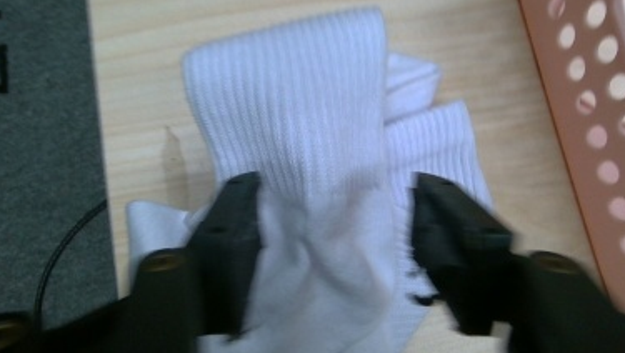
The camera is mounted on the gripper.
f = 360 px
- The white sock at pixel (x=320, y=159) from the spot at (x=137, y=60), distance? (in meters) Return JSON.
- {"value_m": 0.111}
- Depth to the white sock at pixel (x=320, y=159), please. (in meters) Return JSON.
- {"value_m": 0.122}
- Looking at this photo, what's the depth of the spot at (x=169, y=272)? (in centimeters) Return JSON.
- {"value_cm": 6.6}
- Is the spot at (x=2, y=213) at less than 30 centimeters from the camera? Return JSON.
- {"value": false}
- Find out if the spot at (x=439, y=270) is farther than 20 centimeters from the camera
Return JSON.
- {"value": false}
